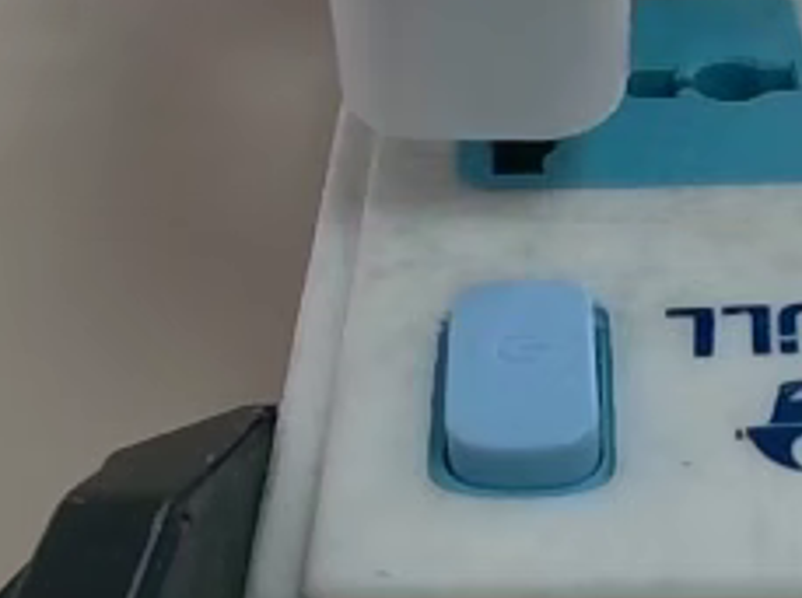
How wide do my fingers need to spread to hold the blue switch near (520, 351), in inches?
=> 0.5 in
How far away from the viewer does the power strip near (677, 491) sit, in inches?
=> 3.7 in
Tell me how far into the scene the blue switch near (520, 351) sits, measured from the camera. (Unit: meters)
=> 0.101 m
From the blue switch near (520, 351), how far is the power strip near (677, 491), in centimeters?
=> 1.6 cm
